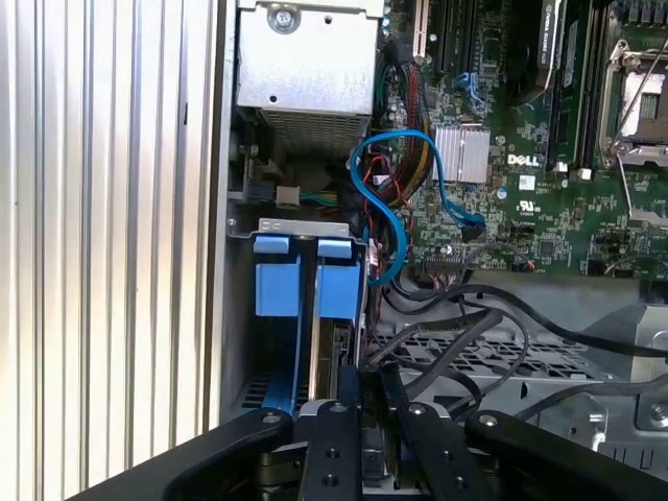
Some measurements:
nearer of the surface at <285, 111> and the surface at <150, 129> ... The surface at <285, 111>
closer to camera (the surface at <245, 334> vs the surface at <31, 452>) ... The surface at <245, 334>
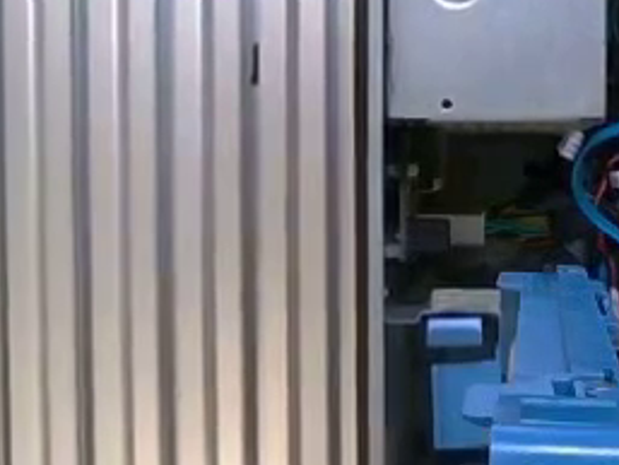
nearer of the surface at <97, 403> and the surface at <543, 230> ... The surface at <543, 230>
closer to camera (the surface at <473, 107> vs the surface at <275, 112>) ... The surface at <473, 107>
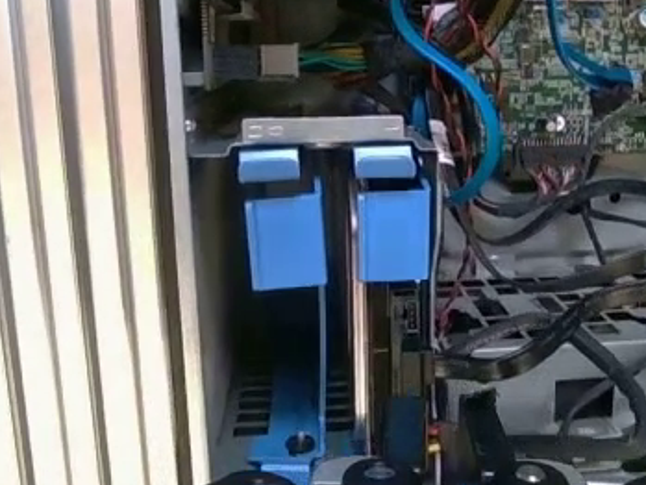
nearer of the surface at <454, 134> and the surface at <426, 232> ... The surface at <426, 232>
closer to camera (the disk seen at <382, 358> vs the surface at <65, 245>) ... The disk seen at <382, 358>
